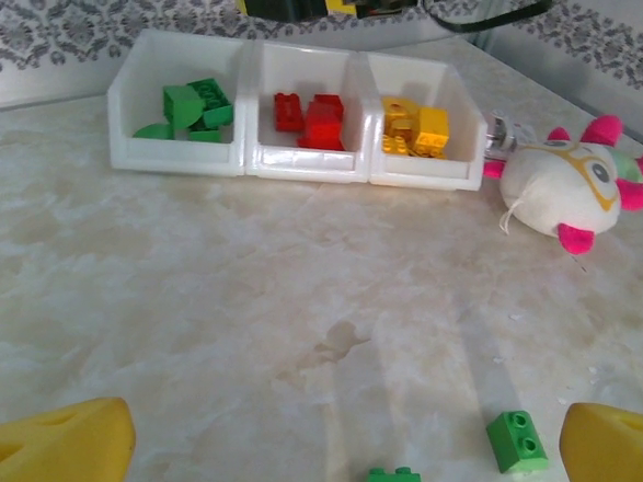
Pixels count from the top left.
To end up at the white plush toy at pixel (570, 181), should the tray at pixel (250, 164) be nudged left or right?
=> Right.
If the camera-carrying gripper advances 180mm, do the fingertips travel past the point even with the white plush toy at pixel (570, 181)?
=> No.
